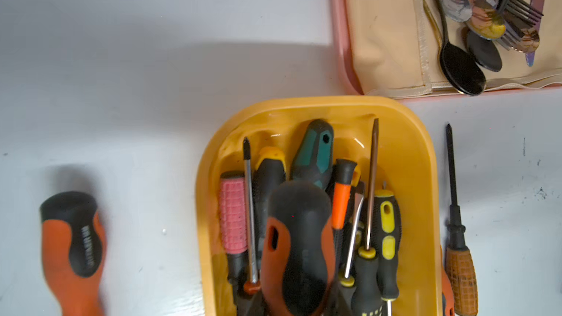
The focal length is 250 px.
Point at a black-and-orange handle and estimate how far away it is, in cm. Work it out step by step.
Pixel: (297, 252)
Edges: (261, 282), (331, 282)
Apparent size = 331 - 261 = 70 px
Physical size ≈ 2.3 cm
Depth = focal length × physical size / apparent size = 250 × 2.3 / 70 = 8.2 cm
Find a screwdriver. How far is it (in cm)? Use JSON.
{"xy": [72, 229], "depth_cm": 14.4}
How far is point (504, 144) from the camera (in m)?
0.290
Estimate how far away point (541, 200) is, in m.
0.315
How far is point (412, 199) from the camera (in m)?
0.188
